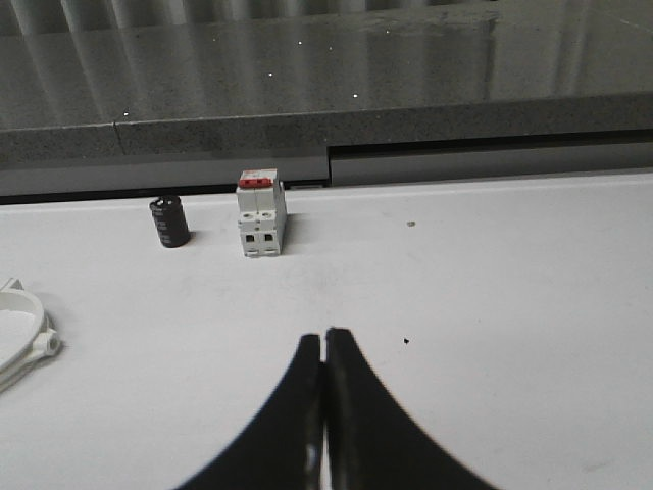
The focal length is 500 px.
What's the camera depth reading for point (328,344)?
=> 11.0 cm
From where the camera sits, does point (16,426) lie nearer than point (462,147)?
=> yes
Say whether point (262,181) sits closer to the lens than point (205,133) does.
=> yes
is point (621,315) closer than 90 cm to the camera
=> yes
I'm wondering how far point (462,147) is from point (621,315).
=> 26.0 cm
Point (335,111) from point (328,344), distance?
=> 44.3 cm
Distance of point (335,111) from camera < 80 cm?
=> yes
